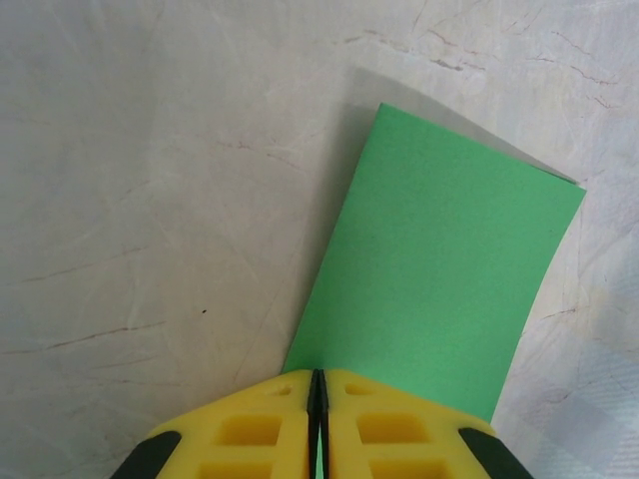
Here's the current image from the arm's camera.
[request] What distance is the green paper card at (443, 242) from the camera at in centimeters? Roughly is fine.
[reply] 10 cm.
